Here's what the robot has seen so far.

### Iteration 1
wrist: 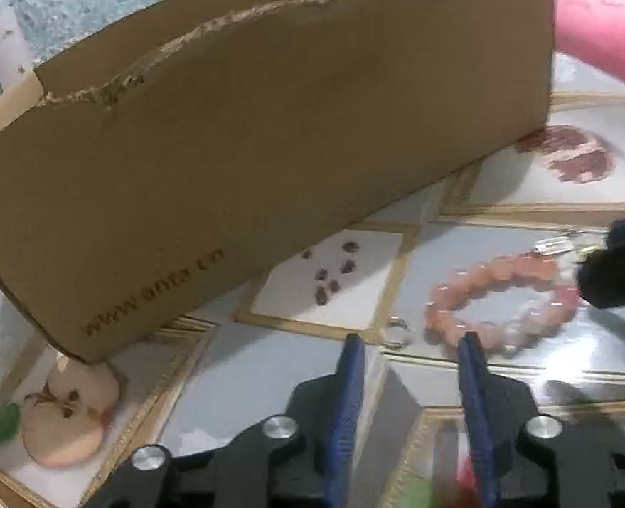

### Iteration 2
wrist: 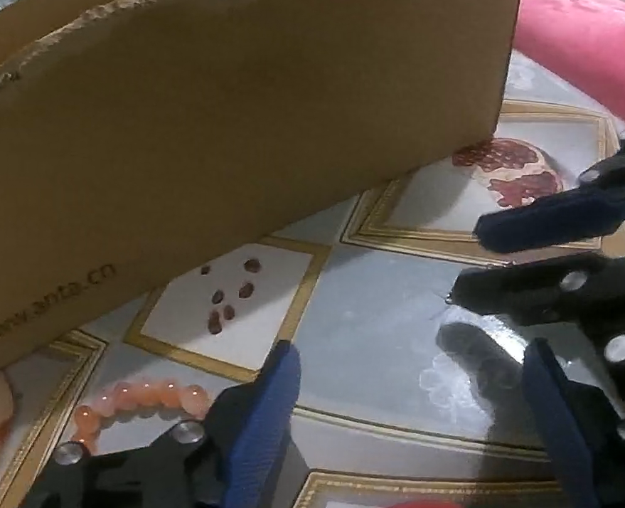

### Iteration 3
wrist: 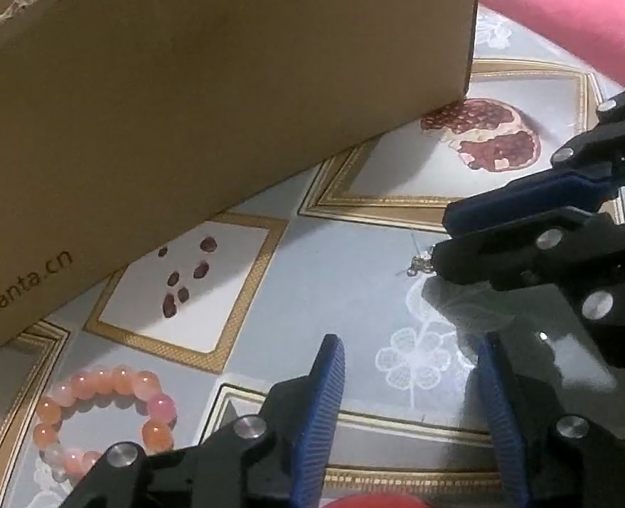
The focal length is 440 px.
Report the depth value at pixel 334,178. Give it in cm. 18.8 cm
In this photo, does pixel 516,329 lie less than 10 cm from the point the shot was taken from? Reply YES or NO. NO
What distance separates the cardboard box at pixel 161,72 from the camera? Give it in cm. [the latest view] 12.9 cm
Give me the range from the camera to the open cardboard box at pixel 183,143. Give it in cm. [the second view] 14.4 cm
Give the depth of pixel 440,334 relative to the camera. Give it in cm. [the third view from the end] 15.8 cm
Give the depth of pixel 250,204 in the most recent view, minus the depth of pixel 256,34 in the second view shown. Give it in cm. 5.7 cm
